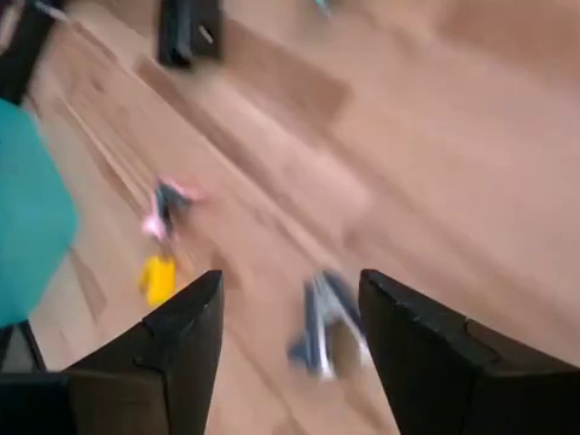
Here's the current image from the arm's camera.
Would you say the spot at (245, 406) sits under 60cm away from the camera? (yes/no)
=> Yes.
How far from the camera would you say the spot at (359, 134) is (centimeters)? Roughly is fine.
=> 24cm.
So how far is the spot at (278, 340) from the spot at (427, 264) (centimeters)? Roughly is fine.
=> 11cm.
